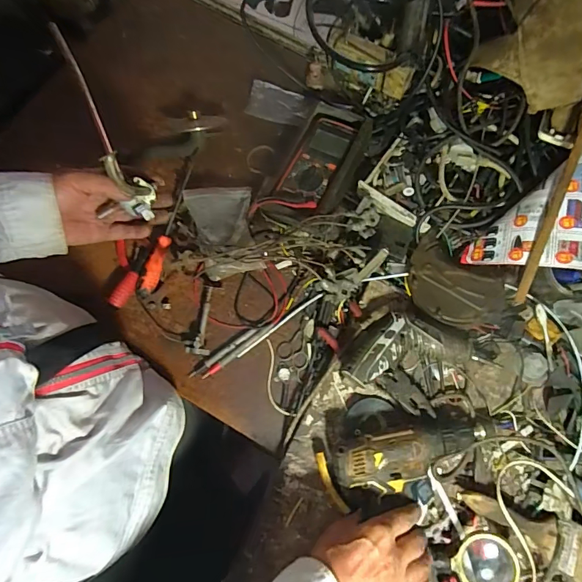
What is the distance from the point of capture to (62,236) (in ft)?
1.647

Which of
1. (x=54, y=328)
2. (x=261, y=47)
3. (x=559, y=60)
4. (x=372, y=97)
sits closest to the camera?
(x=54, y=328)

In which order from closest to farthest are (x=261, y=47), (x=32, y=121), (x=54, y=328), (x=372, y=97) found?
1. (x=54, y=328)
2. (x=372, y=97)
3. (x=261, y=47)
4. (x=32, y=121)

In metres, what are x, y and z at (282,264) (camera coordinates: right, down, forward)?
(-0.010, -0.045, 0.668)

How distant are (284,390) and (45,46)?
162.2cm

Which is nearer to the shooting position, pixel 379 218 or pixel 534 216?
pixel 534 216

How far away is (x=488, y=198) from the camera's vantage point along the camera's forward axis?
0.600 metres

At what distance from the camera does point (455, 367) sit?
587 mm

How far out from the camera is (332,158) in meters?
0.649

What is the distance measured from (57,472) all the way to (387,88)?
602mm

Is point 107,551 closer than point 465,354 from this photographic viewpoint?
Yes

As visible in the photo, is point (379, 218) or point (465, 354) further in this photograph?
point (379, 218)

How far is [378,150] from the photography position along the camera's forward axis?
66.9 cm

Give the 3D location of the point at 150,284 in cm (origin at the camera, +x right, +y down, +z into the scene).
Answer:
(-19.9, -1.4, 64.0)

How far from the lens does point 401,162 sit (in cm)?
64.3

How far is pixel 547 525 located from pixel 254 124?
714 millimetres

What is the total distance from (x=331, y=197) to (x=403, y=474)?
385 mm

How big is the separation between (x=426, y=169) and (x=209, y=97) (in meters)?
0.405

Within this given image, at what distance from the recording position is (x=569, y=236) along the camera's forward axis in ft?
1.642

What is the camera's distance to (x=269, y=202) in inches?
25.01

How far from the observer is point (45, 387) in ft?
1.386

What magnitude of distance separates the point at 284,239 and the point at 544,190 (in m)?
0.359

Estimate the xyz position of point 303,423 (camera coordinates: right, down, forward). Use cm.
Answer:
(2.2, 17.7, 59.4)
